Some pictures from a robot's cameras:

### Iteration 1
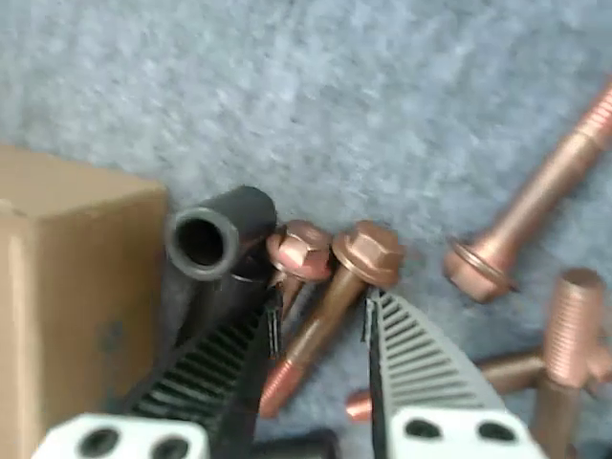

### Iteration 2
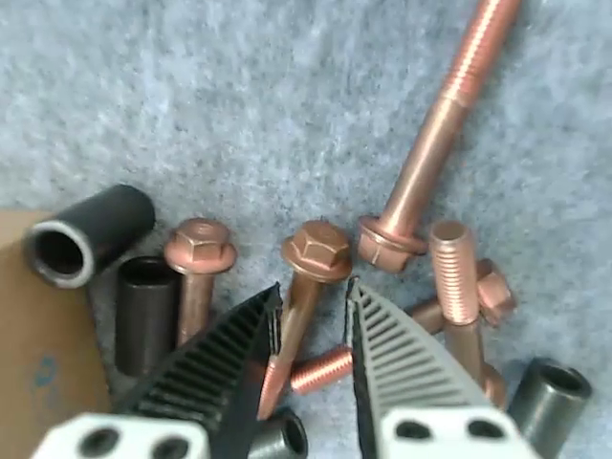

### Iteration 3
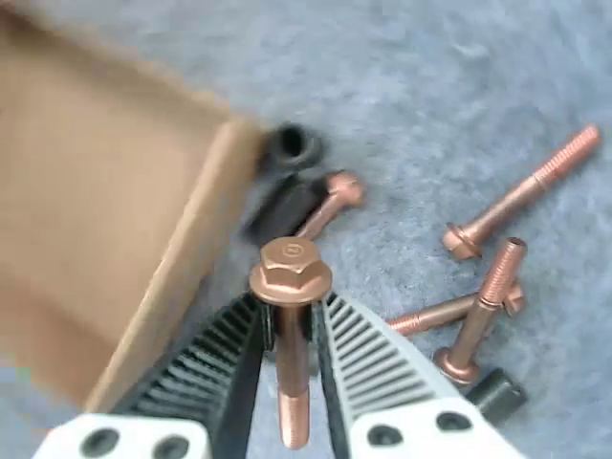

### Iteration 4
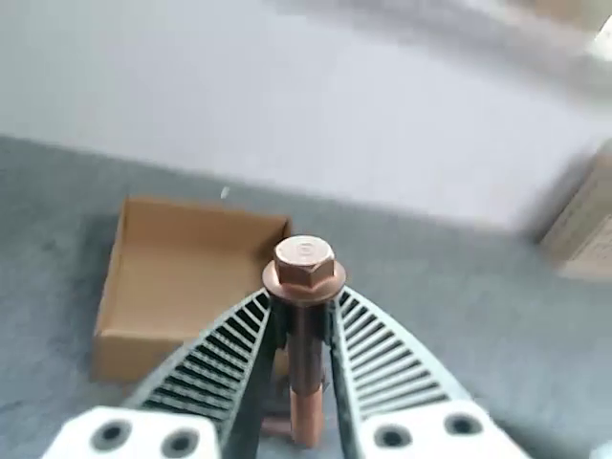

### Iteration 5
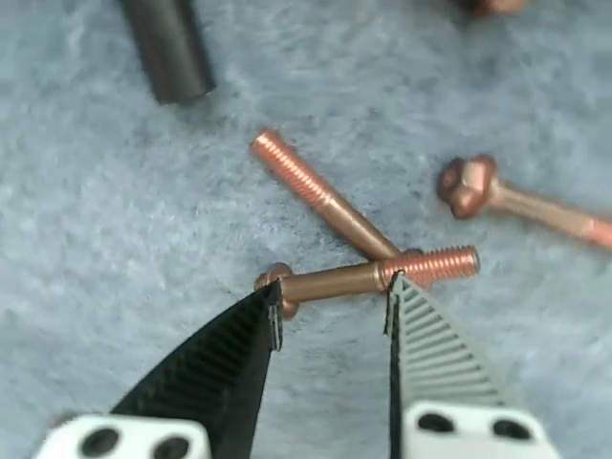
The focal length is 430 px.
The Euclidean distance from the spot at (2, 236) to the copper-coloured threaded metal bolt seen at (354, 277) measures 141 mm.
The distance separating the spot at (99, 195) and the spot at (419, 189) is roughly 114 mm.
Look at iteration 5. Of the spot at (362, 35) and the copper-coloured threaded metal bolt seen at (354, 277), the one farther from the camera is the copper-coloured threaded metal bolt seen at (354, 277).
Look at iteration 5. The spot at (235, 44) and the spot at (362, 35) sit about 38 mm from each other.
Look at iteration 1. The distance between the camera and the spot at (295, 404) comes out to 144 mm.
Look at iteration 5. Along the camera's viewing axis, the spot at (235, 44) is 129 mm out.
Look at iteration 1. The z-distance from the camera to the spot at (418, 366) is 95 mm.
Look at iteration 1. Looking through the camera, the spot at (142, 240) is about 120 mm away.
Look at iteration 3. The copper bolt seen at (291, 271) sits 110 mm from the camera.
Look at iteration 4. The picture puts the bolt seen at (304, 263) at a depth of 107 mm.
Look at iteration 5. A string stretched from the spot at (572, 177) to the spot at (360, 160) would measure 65 mm.
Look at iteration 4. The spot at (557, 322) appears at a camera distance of 545 mm.
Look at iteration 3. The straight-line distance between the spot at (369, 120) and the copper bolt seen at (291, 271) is 106 mm.
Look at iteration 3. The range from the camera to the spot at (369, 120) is 192 mm.
